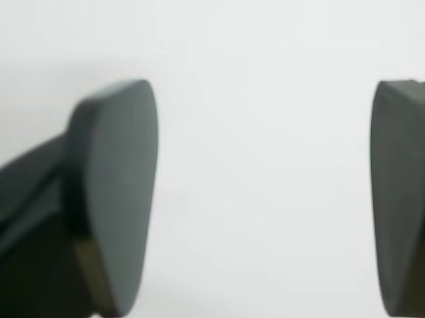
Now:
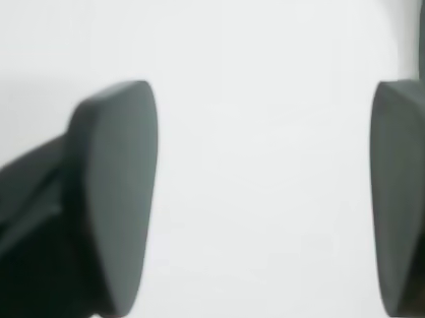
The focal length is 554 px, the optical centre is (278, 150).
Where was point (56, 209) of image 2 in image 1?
on the gripper
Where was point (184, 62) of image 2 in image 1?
out of view
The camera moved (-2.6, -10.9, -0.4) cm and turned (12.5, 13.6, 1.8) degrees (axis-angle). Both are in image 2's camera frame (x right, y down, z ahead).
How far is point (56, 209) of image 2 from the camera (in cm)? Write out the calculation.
Same point in image 1: it moves with the camera, so can't triangulate
Depth by eye ≈ 8.0 cm
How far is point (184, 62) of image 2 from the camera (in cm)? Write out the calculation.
Same point in image 1: out of view, so can't triangulate
Depth by eye ≈ 20.6 cm
